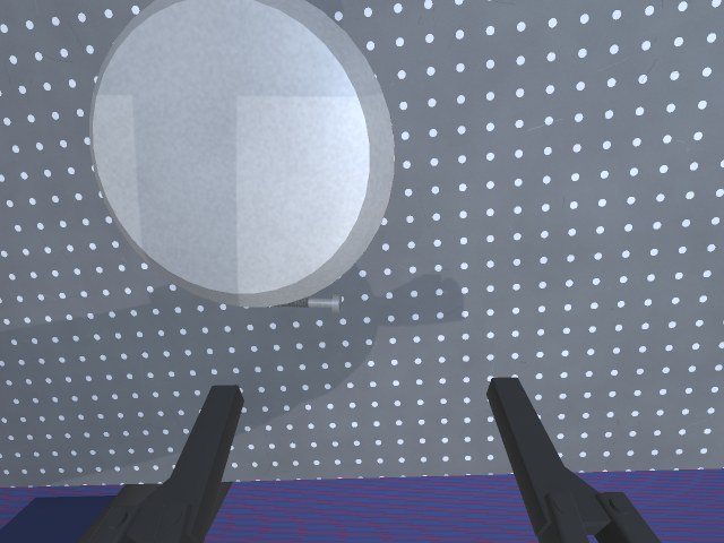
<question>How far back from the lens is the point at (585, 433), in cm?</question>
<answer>I'd estimate 21 cm.</answer>
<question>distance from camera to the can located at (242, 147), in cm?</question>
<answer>Approximately 5 cm.</answer>
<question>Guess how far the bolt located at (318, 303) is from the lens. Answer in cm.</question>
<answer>It's 19 cm away.</answer>
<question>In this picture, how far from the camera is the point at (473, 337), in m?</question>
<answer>Depth: 0.20 m.</answer>
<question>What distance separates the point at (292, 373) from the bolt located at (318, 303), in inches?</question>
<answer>Best guess: 2 in.</answer>
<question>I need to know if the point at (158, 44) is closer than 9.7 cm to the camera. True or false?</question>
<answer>true</answer>
